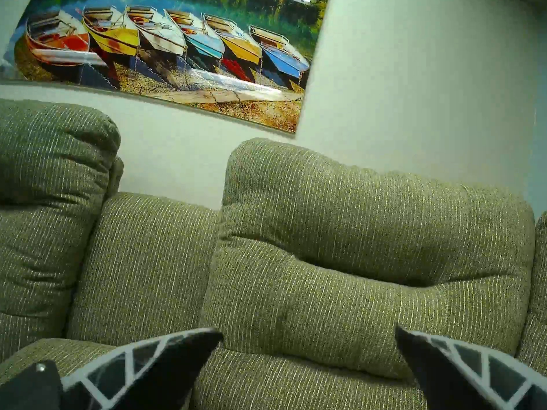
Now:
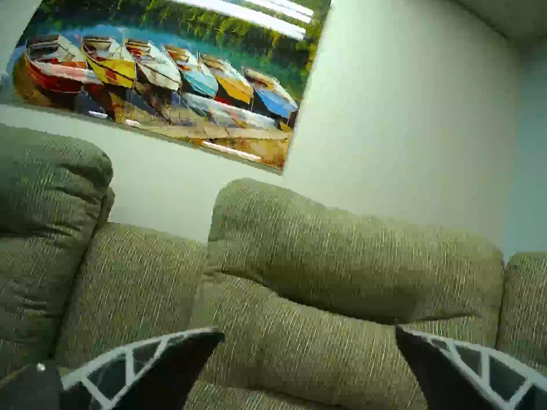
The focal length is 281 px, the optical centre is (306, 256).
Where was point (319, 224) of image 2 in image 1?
[340, 180]
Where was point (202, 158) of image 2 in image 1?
[211, 122]
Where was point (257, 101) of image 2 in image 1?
[266, 61]
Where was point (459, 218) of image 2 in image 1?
[481, 180]
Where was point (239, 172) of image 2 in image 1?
[251, 134]
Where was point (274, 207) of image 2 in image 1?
[290, 164]
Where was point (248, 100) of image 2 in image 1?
[257, 61]
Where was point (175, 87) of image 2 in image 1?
[180, 52]
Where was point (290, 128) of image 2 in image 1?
[301, 88]
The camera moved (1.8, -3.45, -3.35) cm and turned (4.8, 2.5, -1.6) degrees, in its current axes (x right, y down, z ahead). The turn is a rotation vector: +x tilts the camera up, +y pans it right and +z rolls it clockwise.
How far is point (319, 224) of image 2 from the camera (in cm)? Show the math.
In image 1: (340, 180)
Lens distortion: small
With the camera's turn undone = (340, 180) rotated by (-4.8, -2.5, 1.6) degrees = (329, 206)
Disparity in y = 206 - 224 = -18 px
Pixels from centre = 206 - 256 = -50 px
Depth = (focal length * move down - pixels from centre * move ahead) / disparity = (281 * (-3.45) - (-50) * (-3.35)) / (-18) = (-969.45 - 167.5) / (-18) = -1136.95 / (-18) = 63.2 cm
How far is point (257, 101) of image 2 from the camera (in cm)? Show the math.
In image 1: (266, 61)
Lens distortion: too large to triangulate
Depth ≈ 100.3 cm
